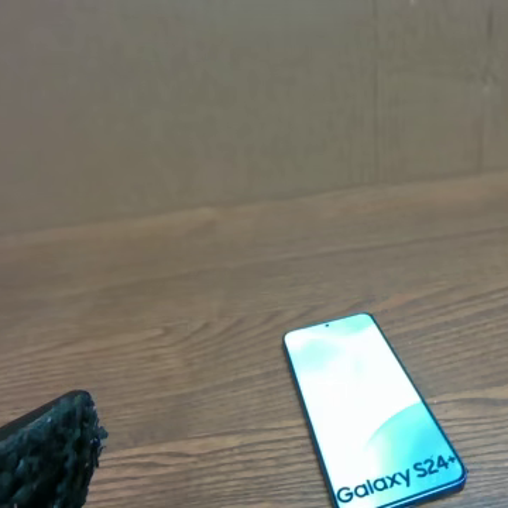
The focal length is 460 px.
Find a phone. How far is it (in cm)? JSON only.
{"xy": [390, 460], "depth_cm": 25.8}
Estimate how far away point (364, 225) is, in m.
0.523
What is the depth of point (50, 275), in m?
0.484
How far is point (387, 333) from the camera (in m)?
0.364
